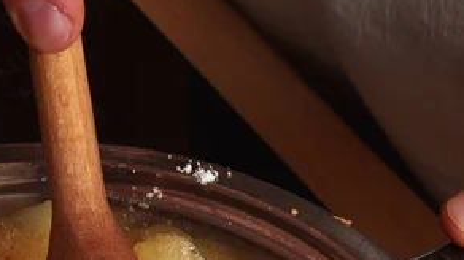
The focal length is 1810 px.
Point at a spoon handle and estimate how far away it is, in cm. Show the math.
Pixel: (69, 130)
Opposite edges: (56, 54), (86, 217)
Apparent size = sqrt((86 - 56)^2 + (217 - 54)^2) = 166 px
Actual size: about 4.7 cm
Distance = focal length * actual size / apparent size = 1810 * 4.7 / 166 = 51.2 cm
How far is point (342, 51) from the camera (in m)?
0.67
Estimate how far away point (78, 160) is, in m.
0.51
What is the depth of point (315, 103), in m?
0.68
